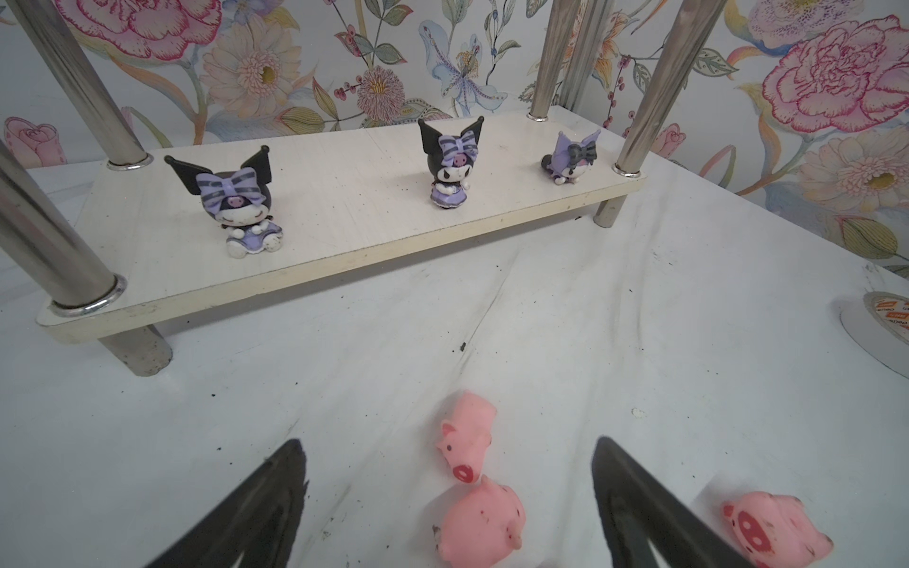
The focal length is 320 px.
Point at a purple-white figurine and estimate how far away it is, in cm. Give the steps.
Location: (573, 156)
Edges: (556, 143), (591, 166)
Size in the image = √((591 - 556)² + (166 - 143)²) = 42 px
Actual size ≈ 4.1 cm
Depth = focal length × actual size / size in the image = 320 × 4.1 / 42 = 31.2 cm
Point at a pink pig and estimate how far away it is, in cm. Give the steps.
Location: (465, 442)
Edges: (441, 428), (489, 444)
Size in the image = √((489 - 441)² + (444 - 428)²) = 51 px
Actual size ≈ 2.9 cm
Depth = focal length × actual size / size in the image = 320 × 2.9 / 51 = 18.2 cm
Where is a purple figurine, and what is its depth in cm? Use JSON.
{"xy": [235, 194], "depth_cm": 18.5}
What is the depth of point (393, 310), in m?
0.276
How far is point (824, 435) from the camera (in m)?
0.236
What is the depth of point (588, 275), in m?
0.335
